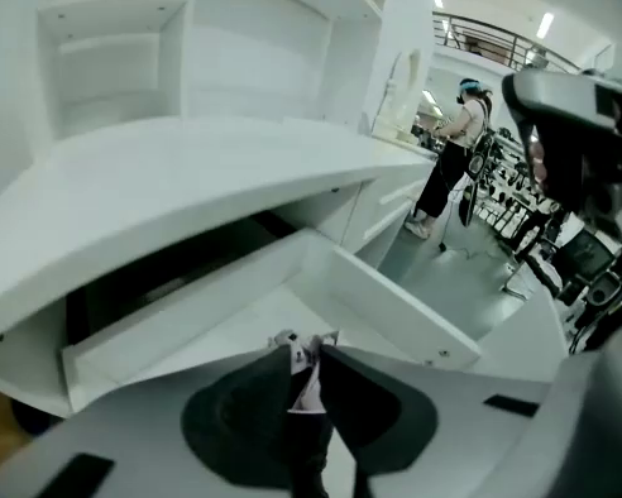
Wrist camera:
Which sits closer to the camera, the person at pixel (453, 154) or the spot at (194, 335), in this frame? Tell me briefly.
The spot at (194, 335) is closer to the camera.

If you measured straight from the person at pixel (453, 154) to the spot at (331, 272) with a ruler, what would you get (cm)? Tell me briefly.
Straight line: 182.8 cm.

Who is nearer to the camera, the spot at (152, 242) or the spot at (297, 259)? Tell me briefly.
The spot at (152, 242).

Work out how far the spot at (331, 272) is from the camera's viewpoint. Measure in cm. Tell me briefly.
The camera is 32.5 cm from the spot at (331, 272).

